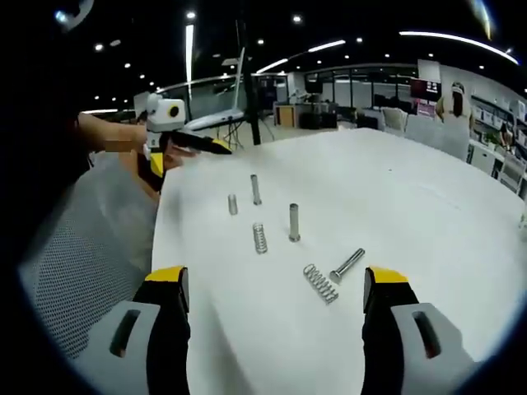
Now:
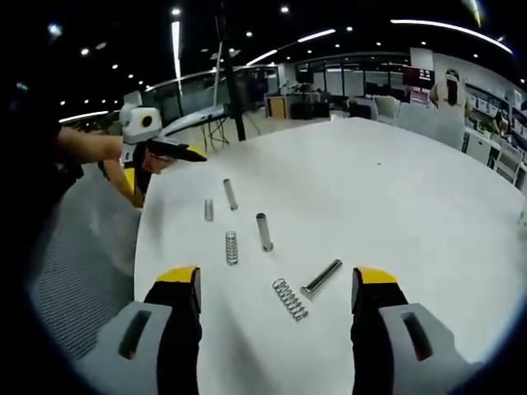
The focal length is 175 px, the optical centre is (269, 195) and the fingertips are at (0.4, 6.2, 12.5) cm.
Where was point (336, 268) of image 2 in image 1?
[361, 256]
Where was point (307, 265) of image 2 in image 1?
[334, 253]
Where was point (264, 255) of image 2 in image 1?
[292, 244]
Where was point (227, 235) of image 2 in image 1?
[254, 227]
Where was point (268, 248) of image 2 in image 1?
[296, 238]
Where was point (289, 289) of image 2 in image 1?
[319, 273]
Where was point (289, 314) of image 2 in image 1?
[320, 298]
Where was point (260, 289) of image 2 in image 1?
[290, 275]
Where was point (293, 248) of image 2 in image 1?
[319, 238]
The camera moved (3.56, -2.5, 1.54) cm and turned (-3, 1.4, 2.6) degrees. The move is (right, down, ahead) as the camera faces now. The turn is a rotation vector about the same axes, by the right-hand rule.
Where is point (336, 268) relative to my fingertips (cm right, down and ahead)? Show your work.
In image 1: (361, 256)
Lens distortion: large, but it has little effect on this depth
Corrected for the turn = (361, 256) rotated by (3, -1.4, -2.6) degrees = (357, 241)
Parallax in y = 241 - 268 = -27 px
Pixels from centre = 241 - 195 = 46 px
Depth = (focal length × move down - pixels from centre × move ahead) / parallax = (175 × (-2.5) - 46 × 1.54) / (-27) = (-437.5 - 70.84) / (-27) = -508.34 / (-27) = 18.8 cm
Right of the camera ≈ 8.2 cm
Down from the camera ≈ 9.0 cm
From the fingertips = (right, down, depth) - fingertips = (8.2, 9.0, 18.8) - (0.4, 6.2, 12.5) = (7.8, 2.8, 6.3) cm
Between the fingers? no
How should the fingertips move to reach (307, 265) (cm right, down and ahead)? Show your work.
In image 1: (334, 253)
Lens distortion: small
Corrected for the turn = (334, 253) rotated by (3, -1.4, -2.6) degrees = (331, 240)
Parallax in y = 240 - 265 = -25 px
Pixels from centre = 240 - 195 = 45 px
Depth = (focal length × move down - pixels from centre × move ahead) / parallax = (175 × (-2.5) - 45 × 1.54) / (-25) = (-437.5 - 69.3) / (-25) = -506.8 / (-25) = 20.3 cm
Right of the camera ≈ 4.7 cm
Down from the camera ≈ 8.8 cm
From the fingertips = (right, down, depth) - fingertips = (4.7, 8.8, 20.3) - (0.4, 6.2, 12.5) = (4.3, 2.6, 7.8) cm
Between the fingers? no
